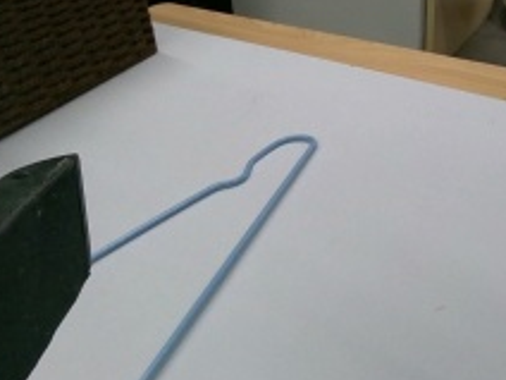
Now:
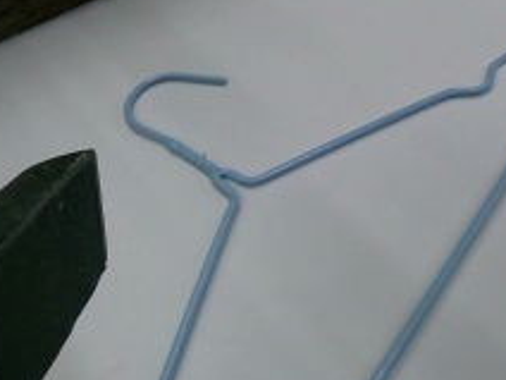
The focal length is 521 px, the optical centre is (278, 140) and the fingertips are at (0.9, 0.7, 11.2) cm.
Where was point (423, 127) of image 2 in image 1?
[193, 214]
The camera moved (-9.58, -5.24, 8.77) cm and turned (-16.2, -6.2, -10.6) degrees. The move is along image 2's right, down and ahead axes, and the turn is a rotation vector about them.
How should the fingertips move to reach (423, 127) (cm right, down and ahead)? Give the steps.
Match in image 1: (193, 214)
Lens distortion: small
Without the rotation = (193, 214) rotated by (16.2, 6.2, 10.6) degrees = (252, 55)
Parallax in x = 252 − 423 = -171 px
Pixels from centre = 252 − 278 = -26 px
Depth = (focal length × move right − pixels from centre × move ahead) ÷ parallax = (521 × (-9.58) − (-26) × 8.77) ÷ (-171) = (-4991.18 − (-228.02)) ÷ (-171) = -4763.16 ÷ (-171) = 27.9 cm
Right of the camera = (x − centre x) × depth ÷ focal length = (423 − 278) × 27.9 ÷ 521 = 7.8 cm
Down from the camera = (y − centre y) × depth ÷ focal length = (127 − 140) × 27.9 ÷ 521 = -0.7 cm
Offset = (right, down, depth) − fingertips = (7.8, -0.7, 27.9) − (0.9, 0.7, 11.2) = (6.9, -1.4, 16.7) cm
Would closing now pinch that exact spot? no
